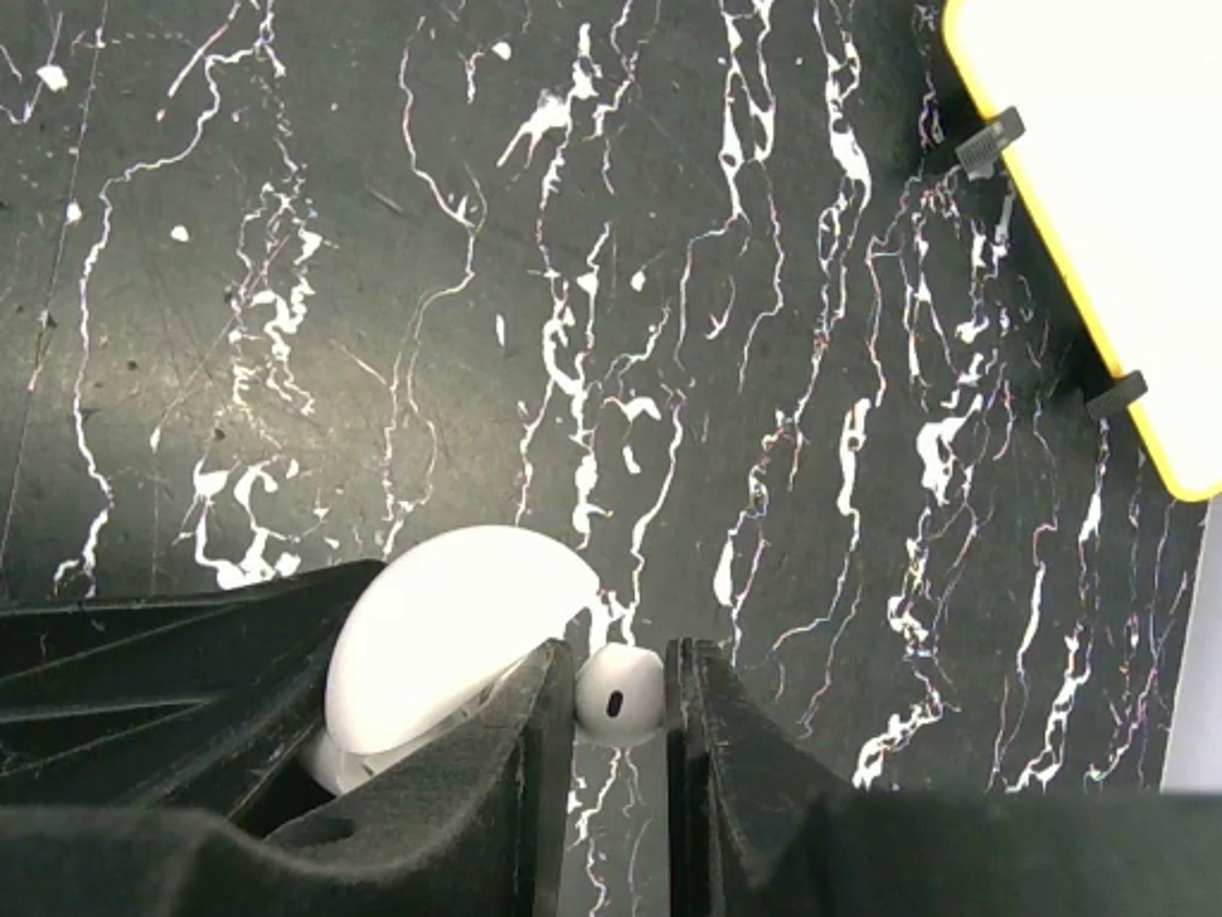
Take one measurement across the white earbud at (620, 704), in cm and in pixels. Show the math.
Real span ≈ 1.5 cm
Edges: (620, 645), (620, 746)
Apparent span = 746 - 645 = 101 px
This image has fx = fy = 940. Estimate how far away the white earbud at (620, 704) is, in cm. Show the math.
Depth = focal length × real span / apparent span = 940 × 1.5 / 101 = 14.0 cm
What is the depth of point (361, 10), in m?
0.30
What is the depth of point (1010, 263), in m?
0.46
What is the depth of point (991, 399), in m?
0.46
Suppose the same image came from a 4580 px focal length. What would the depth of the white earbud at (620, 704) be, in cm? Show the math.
Depth = focal length × real span / apparent span = 4580 × 1.5 / 101 = 68.0 cm
